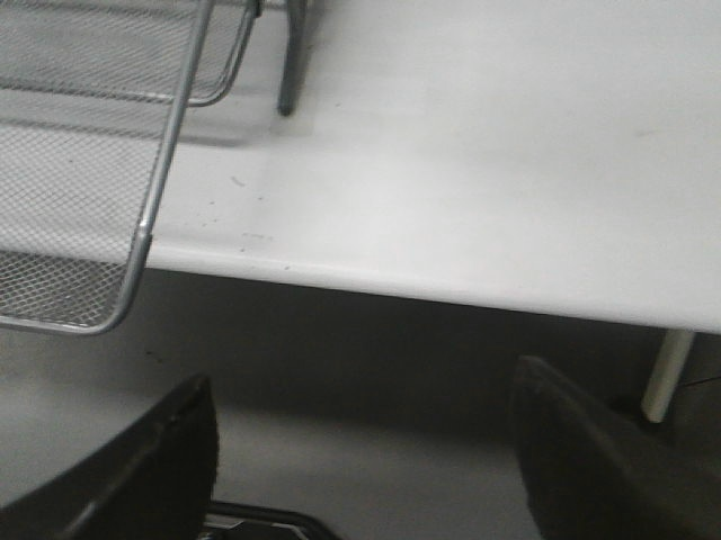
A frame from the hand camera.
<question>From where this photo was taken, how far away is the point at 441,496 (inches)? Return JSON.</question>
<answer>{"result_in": 38.7}</answer>
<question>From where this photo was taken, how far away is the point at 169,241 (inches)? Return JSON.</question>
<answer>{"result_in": 14.3}</answer>
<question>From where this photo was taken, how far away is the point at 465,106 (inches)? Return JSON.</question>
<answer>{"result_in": 15.2}</answer>
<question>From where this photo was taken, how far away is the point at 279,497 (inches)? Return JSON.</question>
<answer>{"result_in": 39.5}</answer>
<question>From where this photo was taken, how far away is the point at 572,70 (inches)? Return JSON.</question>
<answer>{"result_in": 15.4}</answer>
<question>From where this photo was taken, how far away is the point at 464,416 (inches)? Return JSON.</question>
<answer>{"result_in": 40.1}</answer>
